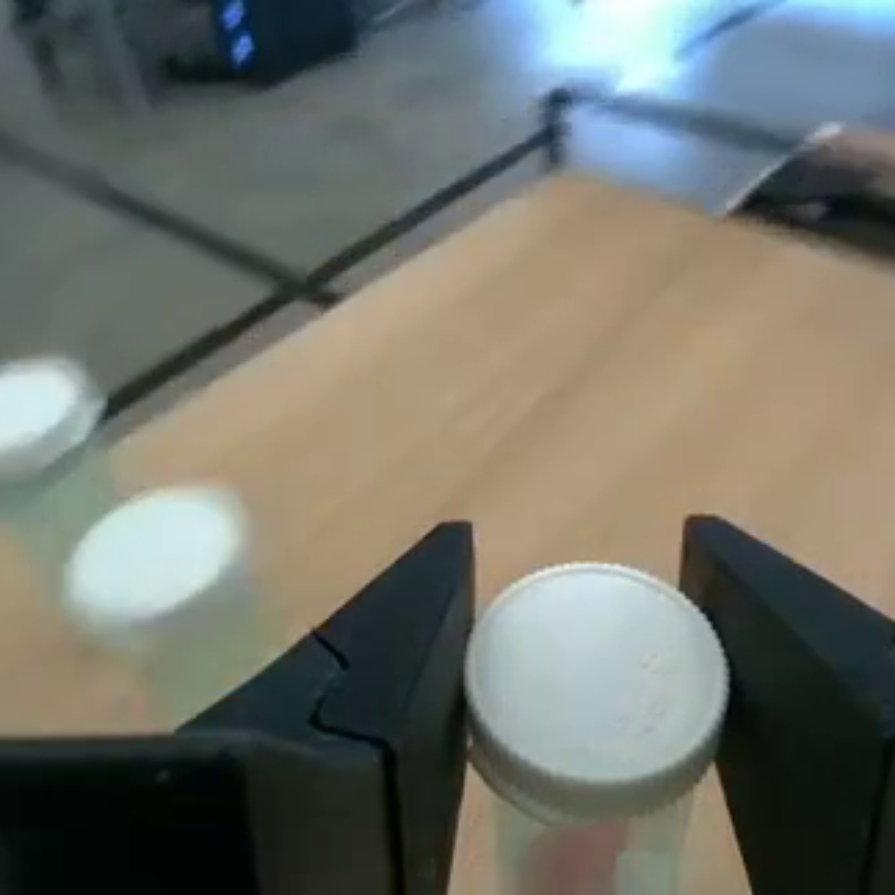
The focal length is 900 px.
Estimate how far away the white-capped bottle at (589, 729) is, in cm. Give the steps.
Real size: about 2.4 cm
Edges: (468, 729), (719, 729)
Size in the image = 719 - 468 = 251 px
Distance = focal length * real size / size in the image = 900 * 2.4 / 251 = 8.6 cm
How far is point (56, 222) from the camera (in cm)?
246.0
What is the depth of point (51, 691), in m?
0.191
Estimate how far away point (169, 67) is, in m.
3.233
